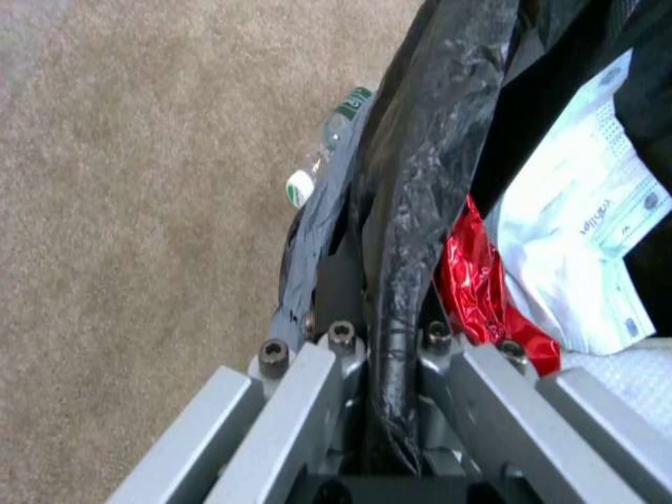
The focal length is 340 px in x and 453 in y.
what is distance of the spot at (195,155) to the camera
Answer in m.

0.392 metres.

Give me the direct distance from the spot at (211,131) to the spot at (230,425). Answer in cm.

38.4 centimetres.

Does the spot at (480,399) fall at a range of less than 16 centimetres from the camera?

Yes.

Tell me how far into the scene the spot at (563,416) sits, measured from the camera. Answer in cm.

7.2 centimetres.

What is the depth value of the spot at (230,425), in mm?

72 millimetres.

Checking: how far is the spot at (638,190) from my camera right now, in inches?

7.3 inches.

